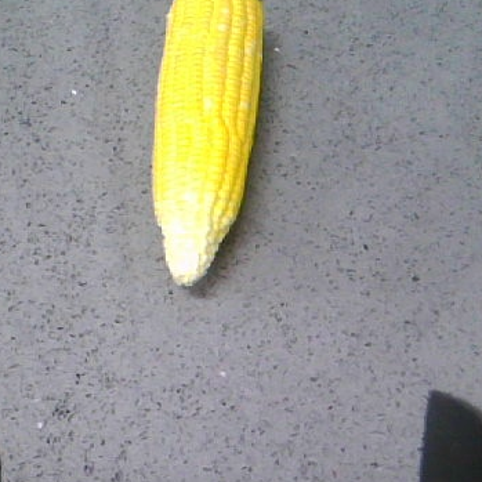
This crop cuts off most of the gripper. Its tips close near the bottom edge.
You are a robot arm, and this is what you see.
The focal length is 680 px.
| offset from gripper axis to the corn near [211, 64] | Left by 0.0 inches and up by 2.2 inches. |
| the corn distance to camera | 12.8 inches. |
